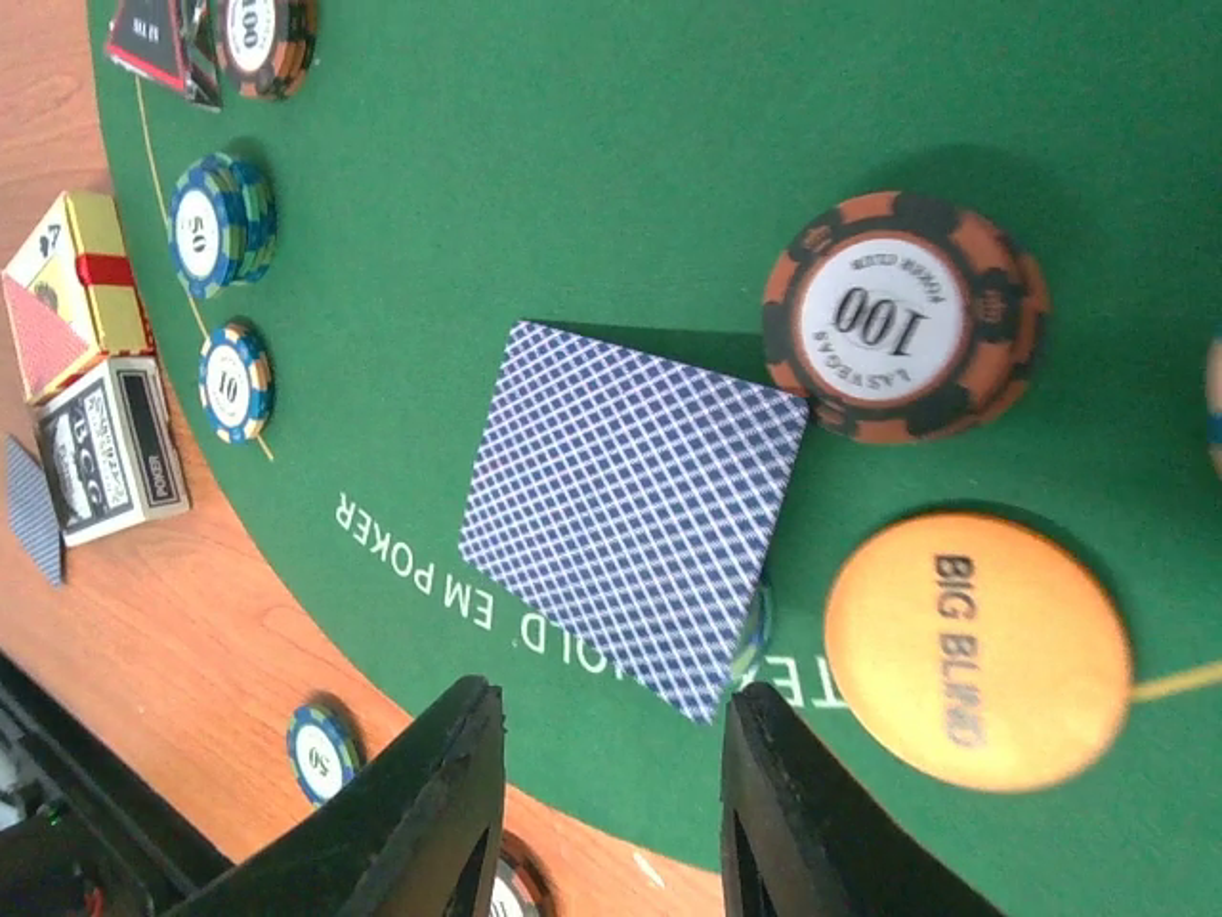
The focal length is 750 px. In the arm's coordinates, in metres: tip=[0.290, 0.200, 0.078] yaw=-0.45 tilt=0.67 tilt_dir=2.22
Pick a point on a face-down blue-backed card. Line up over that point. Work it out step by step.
Face-down blue-backed card: at (631, 509)
Going straight down, the gripper lands at: (812, 588)
Error right in the picture ≈ -0.032 m
Error up in the picture ≈ 0.013 m
Picture right, in the arm's axes = (cos(yaw), sin(yaw)) = (cos(-0.45), sin(-0.45)) = (0.900, -0.435)
Picture up, in the arm's axes = (-sin(yaw), cos(yaw)) = (0.435, 0.900)
Move = error right × picture right + error up × picture up = -0.032 × (0.900, -0.435) + 0.013 × (0.435, 0.900) = (-0.023, 0.026) m
Goal = tip + move = (0.290, 0.200) + (-0.023, 0.026) = (0.267, 0.226) m
Length of the move = √((-0.023)² + 0.026²) = 0.035 m
Already lined up (within 0.02 m)? 0.035 ≥ 0.02, so no
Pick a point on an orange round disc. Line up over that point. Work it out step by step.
Orange round disc: at (976, 652)
Going straight down, the gripper lands at: (812, 588)
Error right in the picture ≈ 0.031 m
Error up in the picture ≈ -0.004 m
Picture right, in the arm's axes = (cos(yaw), sin(yaw)) = (cos(-0.45), sin(-0.45)) = (0.900, -0.435)
Picture up, in the arm's axes = (-sin(yaw), cos(yaw)) = (0.435, 0.900)
Move = error right × picture right + error up × picture up = 0.031 × (0.900, -0.435) + (-0.004) × (0.435, 0.900) = (0.026, -0.017) m
Goal = tip + move = (0.290, 0.200) + (0.026, -0.017) = (0.316, 0.183) m
Length of the move = √(0.026² + (-0.017)²) = 0.031 m
Already lined up (within 0.02 m)? 0.031 ≥ 0.02, so no
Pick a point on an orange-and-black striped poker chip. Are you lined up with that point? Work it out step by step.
Orange-and-black striped poker chip: at (902, 316)
Going straight down, the gripper lands at: (812, 588)
Error right in the picture ≈ 0.017 m
Error up in the picture ≈ 0.052 m
Picture right, in the arm's axes = (cos(yaw), sin(yaw)) = (cos(-0.45), sin(-0.45)) = (0.900, -0.435)
Picture up, in the arm's axes = (-sin(yaw), cos(yaw)) = (0.435, 0.900)
Move = error right × picture right + error up × picture up = 0.017 × (0.900, -0.435) + 0.052 × (0.435, 0.900) = (0.038, 0.039) m
Goal = tip + move = (0.290, 0.200) + (0.038, 0.039) = (0.328, 0.239) m
Length of the move = √(0.038² + 0.039²) = 0.054 m
Lined up (within 0.02 m)? 0.054 ≥ 0.02, so no
